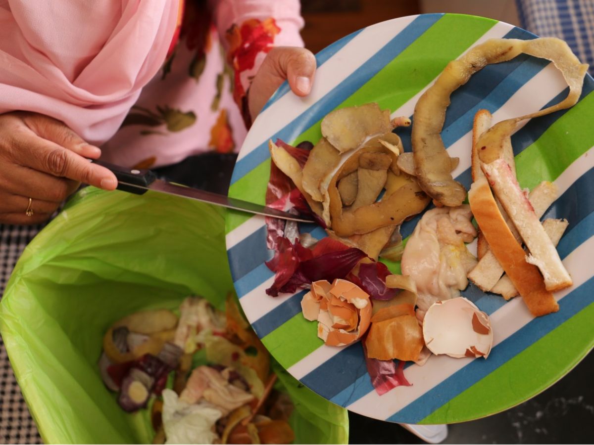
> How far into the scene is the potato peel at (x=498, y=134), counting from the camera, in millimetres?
approx. 494 mm
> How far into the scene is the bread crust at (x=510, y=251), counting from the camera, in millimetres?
approx. 491 mm
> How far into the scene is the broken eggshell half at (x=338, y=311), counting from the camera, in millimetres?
approx. 498 mm
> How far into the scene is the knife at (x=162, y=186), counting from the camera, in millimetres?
approx. 520 mm
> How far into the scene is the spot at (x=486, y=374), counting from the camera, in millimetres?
approx. 483 mm
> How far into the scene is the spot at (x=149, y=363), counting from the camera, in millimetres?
approx. 680 mm
